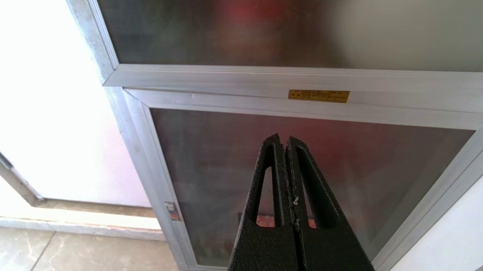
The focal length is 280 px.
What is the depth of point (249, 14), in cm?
34.2
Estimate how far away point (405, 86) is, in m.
0.396
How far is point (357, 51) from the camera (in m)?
0.365
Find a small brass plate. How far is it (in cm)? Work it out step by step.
Pixel: (319, 96)
Endpoints: (288, 95), (348, 97)
Apparent size = √((348 - 288)² + (97 - 95)²) = 60 px
Physical size ≈ 8.9 cm
Distance = focal length × physical size / apparent size = 280 × 8.9 / 60 = 41.5 cm
